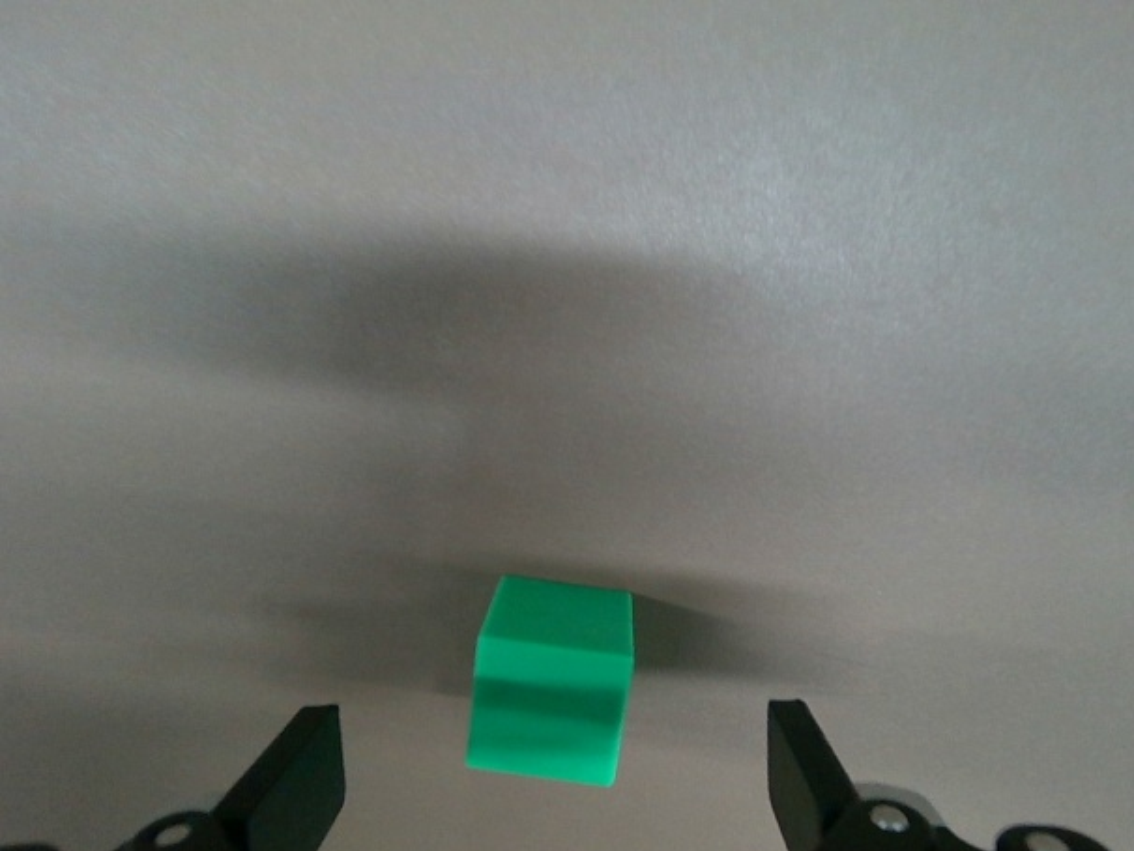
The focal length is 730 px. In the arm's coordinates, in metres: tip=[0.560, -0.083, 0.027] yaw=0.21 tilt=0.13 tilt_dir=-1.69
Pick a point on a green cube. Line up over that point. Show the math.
Green cube: pixel (554, 640)
Going straight down, the gripper lands at: (556, 713)
Offset right in the image ≈ -0.001 m
Offset up in the image ≈ 0.016 m
Image right, in the arm's axes = (cos(yaw), sin(yaw)) = (cos(0.21), sin(0.21)) = (0.978, 0.208)
Image up, in the arm's axes = (-sin(yaw), cos(yaw)) = (-0.208, 0.978)
Move = offset right × image right + offset up × image up = -0.001 × (0.978, 0.208) + 0.016 × (-0.208, 0.978) = (-0.004, 0.015) m
New position = tip + move = (0.560, -0.083) + (-0.004, 0.015) = (0.556, -0.068) m
Length of the move = √((-0.004)² + 0.015²) = 0.016 m
Lined up before moving (within 0.02 m)? 0.016 < 0.02, so yes
